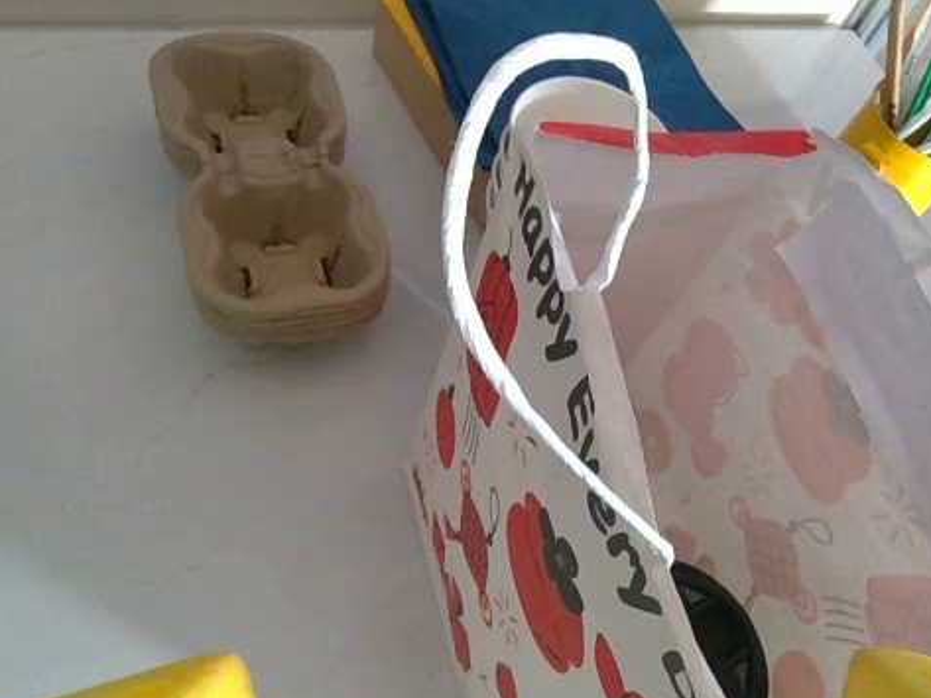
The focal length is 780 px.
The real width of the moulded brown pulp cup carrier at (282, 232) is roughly 9.0 centimeters.
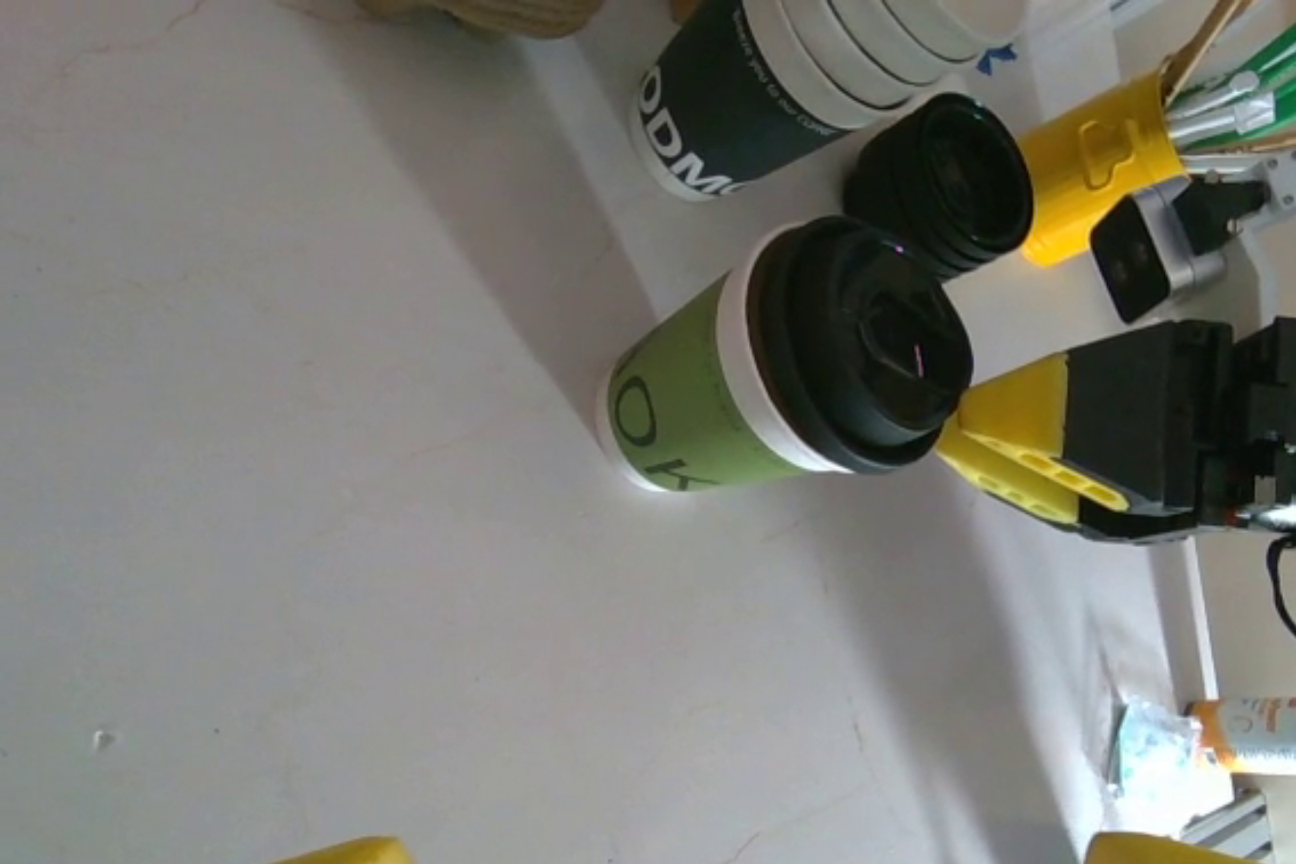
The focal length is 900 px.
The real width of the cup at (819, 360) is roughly 7.9 centimeters.
